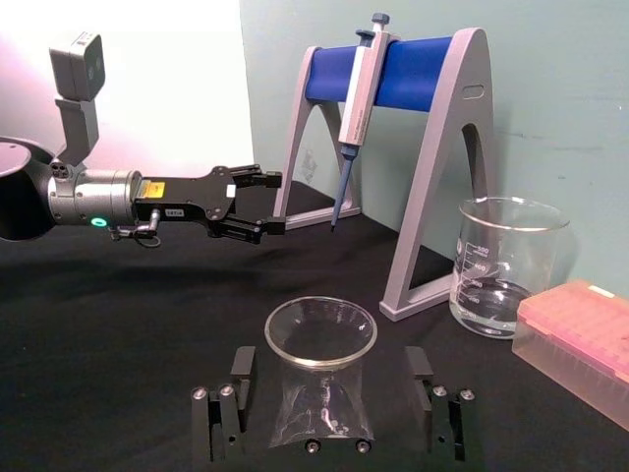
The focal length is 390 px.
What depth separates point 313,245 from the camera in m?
0.58

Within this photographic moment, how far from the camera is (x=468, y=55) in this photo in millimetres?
330

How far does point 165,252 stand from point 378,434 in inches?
16.02

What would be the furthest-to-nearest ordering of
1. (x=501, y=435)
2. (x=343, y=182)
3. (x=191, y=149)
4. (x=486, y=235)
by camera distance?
(x=191, y=149), (x=343, y=182), (x=486, y=235), (x=501, y=435)

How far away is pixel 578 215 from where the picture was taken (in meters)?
0.37

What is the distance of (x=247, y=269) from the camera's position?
0.51 meters

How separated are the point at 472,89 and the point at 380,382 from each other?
0.27m

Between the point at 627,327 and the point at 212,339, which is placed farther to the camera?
the point at 212,339

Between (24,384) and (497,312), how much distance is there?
427 millimetres

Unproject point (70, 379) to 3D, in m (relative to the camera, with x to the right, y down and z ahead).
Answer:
(-0.211, 0.125, 0.335)

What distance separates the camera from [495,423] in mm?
285

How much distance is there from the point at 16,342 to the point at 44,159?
18.5cm

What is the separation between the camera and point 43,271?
1.696ft

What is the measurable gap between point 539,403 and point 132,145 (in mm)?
1017

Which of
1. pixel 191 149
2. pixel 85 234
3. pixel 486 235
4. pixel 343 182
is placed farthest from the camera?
pixel 191 149

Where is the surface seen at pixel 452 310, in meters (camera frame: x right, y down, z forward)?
(0.146, 0.077, 0.402)

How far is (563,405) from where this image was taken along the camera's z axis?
0.30m

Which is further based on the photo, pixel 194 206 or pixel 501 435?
pixel 194 206

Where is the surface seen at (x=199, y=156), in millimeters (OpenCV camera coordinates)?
(-315, -221, 1076)

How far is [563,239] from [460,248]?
0.11 metres

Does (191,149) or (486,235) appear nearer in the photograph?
(486,235)

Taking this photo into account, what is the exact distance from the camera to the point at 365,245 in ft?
1.88

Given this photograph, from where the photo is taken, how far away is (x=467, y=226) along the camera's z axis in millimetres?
356
